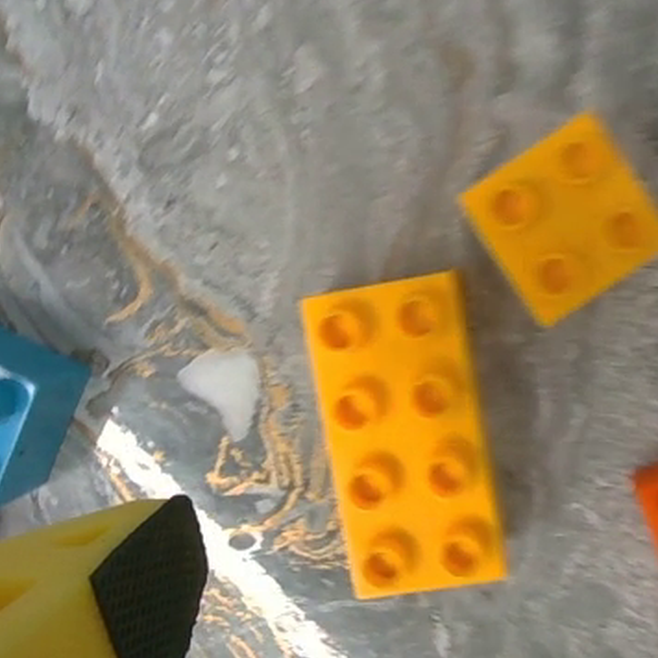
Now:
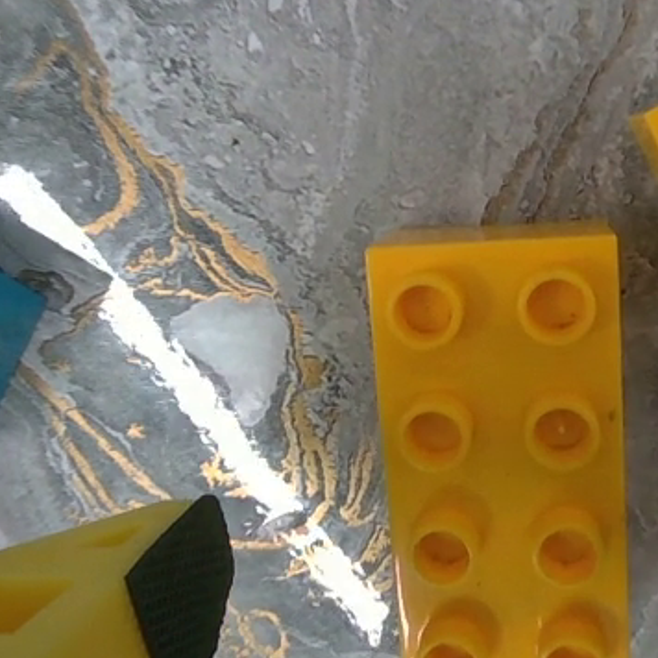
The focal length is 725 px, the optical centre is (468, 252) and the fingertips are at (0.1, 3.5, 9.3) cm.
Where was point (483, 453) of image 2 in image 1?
[387, 419]
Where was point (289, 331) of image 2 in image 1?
[259, 370]
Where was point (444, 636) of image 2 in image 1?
[377, 550]
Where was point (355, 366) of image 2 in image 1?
[307, 387]
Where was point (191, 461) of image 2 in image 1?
[198, 473]
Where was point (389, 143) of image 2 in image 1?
[314, 235]
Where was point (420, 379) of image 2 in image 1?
[339, 376]
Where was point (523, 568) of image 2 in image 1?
[425, 497]
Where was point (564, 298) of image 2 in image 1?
[422, 312]
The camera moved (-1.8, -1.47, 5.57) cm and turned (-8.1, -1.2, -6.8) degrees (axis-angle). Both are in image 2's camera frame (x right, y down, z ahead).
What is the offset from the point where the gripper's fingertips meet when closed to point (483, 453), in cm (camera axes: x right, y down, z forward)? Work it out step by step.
Match in image 1: (387, 419)
Lens distortion: small
Without the rotation = (387, 419) rotated by (8.1, 1.2, 6.8) degrees = (391, 304)
Parallax in y = 304 - 453 = -149 px
Pixels from centre = 304 - 252 = 52 px
Depth = (focal length × move down - pixels from centre × move ahead) / parallax = (725 × (-1.47) - 52 × 5.57) / (-149) = (-1065.75 - 289.64) / (-149) = -1355.39 / (-149) = 9.1 cm
Right of the camera = (x - centre x) × depth / focal length = (483 - 468) × 9.1 / 725 = 0.2 cm
Down from the camera = (y - centre y) × depth / focal length = (453 - 252) × 9.1 / 725 = 2.5 cm
Offset = (right, down, depth) - fingertips = (0.2, 2.5, 9.1) - (0.1, 3.5, 9.3) = (0.1, -1.0, -0.2) cm
Between the fingers? yes
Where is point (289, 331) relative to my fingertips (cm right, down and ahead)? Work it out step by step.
Match in image 1: (259, 370)
Lens distortion: small
Without the rotation = (259, 370) rotated by (8.1, 1.2, 6.8) degrees = (271, 242)
Parallax in y = 242 - 331 = -89 px
Pixels from centre = 242 - 252 = -10 px
Depth = (focal length × move down - pixels from centre × move ahead) / parallax = (725 × (-1.47) - (-10) × 5.57) / (-89) = (-1065.75 - (-55.7)) / (-89) = -1010.05 / (-89) = 11.3 cm
Right of the camera = (x - centre x) × depth / focal length = (289 - 468) × 11.3 / 725 = -2.8 cm
Down from the camera = (y - centre y) × depth / focal length = (331 - 252) × 11.3 / 725 = 1.2 cm
Offset = (right, down, depth) - fingertips = (-2.8, 1.2, 11.3) - (0.1, 3.5, 9.3) = (-2.9, -2.3, 2.0) cm
Between the fingers? no
